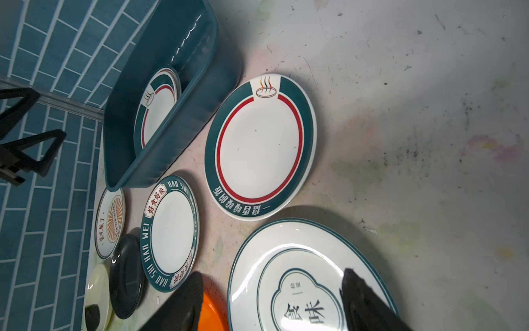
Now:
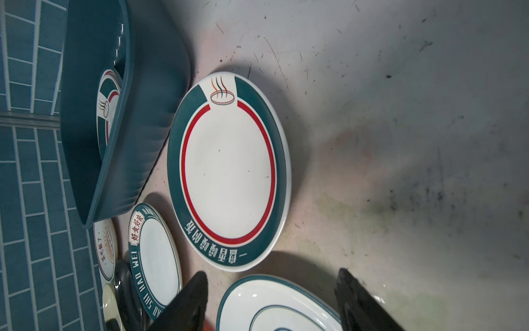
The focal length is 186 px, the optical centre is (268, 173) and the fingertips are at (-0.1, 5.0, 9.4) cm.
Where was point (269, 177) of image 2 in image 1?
[297, 147]
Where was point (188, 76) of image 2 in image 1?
[238, 78]
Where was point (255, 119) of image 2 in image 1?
[291, 107]
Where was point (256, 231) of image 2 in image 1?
[279, 189]
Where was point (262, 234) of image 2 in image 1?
[284, 191]
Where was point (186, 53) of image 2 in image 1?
[241, 62]
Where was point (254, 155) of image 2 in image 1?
[286, 132]
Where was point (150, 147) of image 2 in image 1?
[193, 126]
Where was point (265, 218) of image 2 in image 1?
[288, 178]
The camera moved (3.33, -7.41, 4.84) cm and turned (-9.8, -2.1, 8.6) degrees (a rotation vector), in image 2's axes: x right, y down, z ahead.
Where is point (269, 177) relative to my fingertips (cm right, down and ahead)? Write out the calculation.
In image 1: (297, 147)
Lens distortion: small
Without the rotation = (297, 147) rotated by (9.8, 2.1, -8.6) degrees = (298, 108)
Shift in y = 108 - 177 = -69 px
Pixels from centre = 108 - 173 = -65 px
Depth = (focal length × move down - pixels from centre × move ahead) / shift = (186 × (-7.41) - (-65) × 4.84) / (-69) = (-1378.26 - (-314.6)) / (-69) = -1063.66 / (-69) = 15.4 cm
Right of the camera = (x - centre x) × depth / focal length = (269 - 268) × 15.4 / 186 = 0.1 cm
Down from the camera = (y - centre y) × depth / focal length = (177 - 173) × 15.4 / 186 = 0.3 cm
From the fingertips = (right, down, depth) - fingertips = (0.1, 0.3, 15.4) - (-0.1, 5.0, 9.4) = (0.2, -4.7, 6.0) cm
Would the fingertips close on that exact spot? no
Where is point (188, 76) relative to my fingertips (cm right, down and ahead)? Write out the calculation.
In image 1: (238, 78)
Lens distortion: small, but non-square pixels can throw off triangulation
Depth by eye ≈ 21.8 cm
Right of the camera ≈ -9.4 cm
Down from the camera ≈ -10.6 cm
From the fingertips = (right, down, depth) - fingertips = (-9.4, -10.6, 21.8) - (-0.1, 5.0, 9.4) = (-9.3, -15.6, 12.4) cm
Would the fingertips close on that exact spot? no
